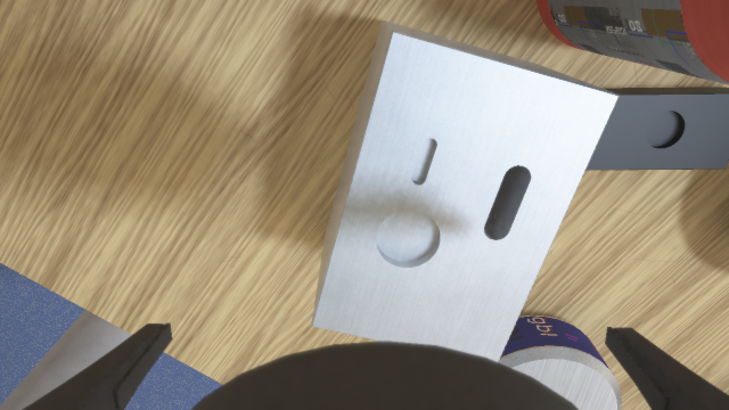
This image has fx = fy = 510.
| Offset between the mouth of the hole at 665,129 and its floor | 0.4 cm |
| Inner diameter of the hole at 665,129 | 1.7 cm |
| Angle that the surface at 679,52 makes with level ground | 90 deg |
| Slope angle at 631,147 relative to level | 0 deg |
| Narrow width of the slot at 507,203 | 0.9 cm |
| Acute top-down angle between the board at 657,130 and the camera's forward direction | 90 deg |
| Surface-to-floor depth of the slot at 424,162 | 0.4 cm |
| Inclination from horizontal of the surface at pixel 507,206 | 90 deg |
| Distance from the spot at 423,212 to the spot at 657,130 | 13.2 cm |
